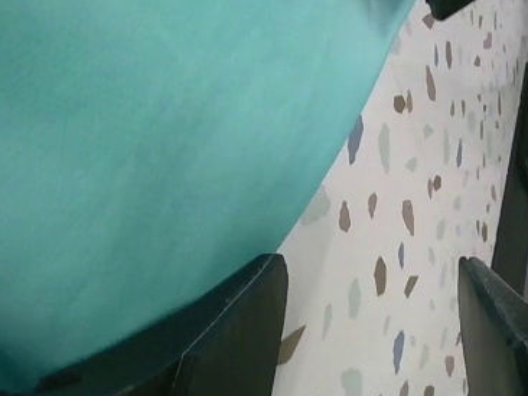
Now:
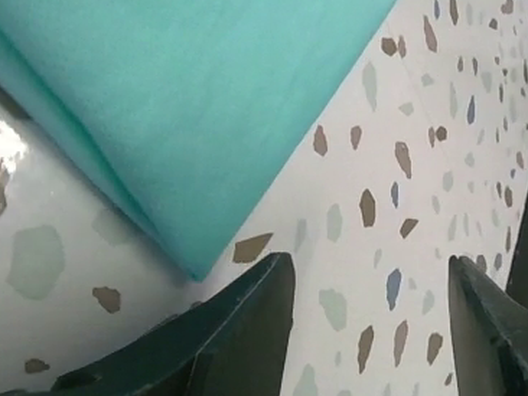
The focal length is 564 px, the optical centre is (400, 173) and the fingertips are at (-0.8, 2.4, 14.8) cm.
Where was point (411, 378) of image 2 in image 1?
out of view
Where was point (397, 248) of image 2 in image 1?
[402, 309]
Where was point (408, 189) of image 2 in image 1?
[411, 246]
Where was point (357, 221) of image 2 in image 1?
[371, 291]
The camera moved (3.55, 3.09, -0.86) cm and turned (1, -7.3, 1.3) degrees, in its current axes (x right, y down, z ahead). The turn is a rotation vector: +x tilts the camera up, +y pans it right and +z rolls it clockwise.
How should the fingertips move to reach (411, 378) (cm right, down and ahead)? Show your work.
Match in image 1: out of view, so can't triangulate
Depth ≈ 26.8 cm
Right of the camera = (x - centre x) · depth / focal length = (411 - 400) · 26.8 / 564 = 0.5 cm
Down from the camera = (y - centre y) · depth / focal length = (378 - 173) · 26.8 / 564 = 9.7 cm
Offset = (right, down, depth) - fingertips = (0.5, 9.7, 26.8) - (-0.8, 2.4, 14.8) = (1.3, 7.3, 12.0) cm
Between the fingers? no
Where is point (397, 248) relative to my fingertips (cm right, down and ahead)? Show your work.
Match in image 1: (402, 309)
Lens distortion: small
With the camera's turn undone = (402, 309) rotated by (-1, 7.3, -1.3) degrees = (478, 320)
Parallax in x = 478 - 397 = 81 px
Pixels from centre = 478 - 400 = 78 px
Depth = (focal length · move right - pixels from centre · move ahead) / parallax = (564 · 3.55 - 78 · (-0.86)) / 81 = (2002.2 - (-67.08)) / 81 = 2069.28 / 81 = 25.5 cm
Right of the camera = (x - centre x) · depth / focal length = (397 - 400) · 25.5 / 564 = -0.1 cm
Down from the camera = (y - centre y) · depth / focal length = (248 - 173) · 25.5 / 564 = 3.4 cm
Offset = (right, down, depth) - fingertips = (-0.1, 3.4, 25.5) - (-0.8, 2.4, 14.8) = (0.7, 1.0, 10.7) cm
Between the fingers? no
